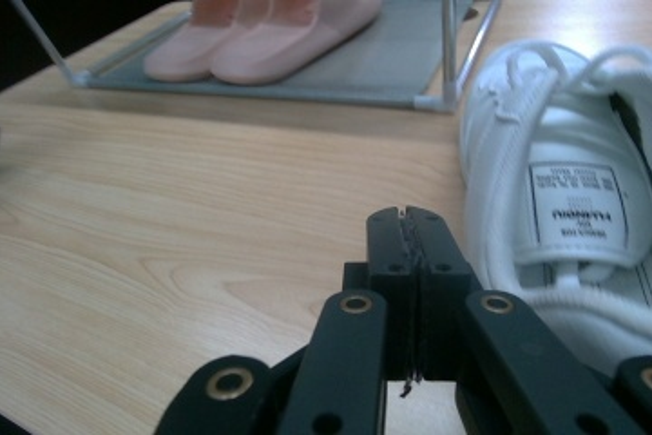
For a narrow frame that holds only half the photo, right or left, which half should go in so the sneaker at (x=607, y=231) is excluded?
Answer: Left
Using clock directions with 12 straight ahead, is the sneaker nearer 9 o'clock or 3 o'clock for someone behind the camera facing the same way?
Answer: 3 o'clock
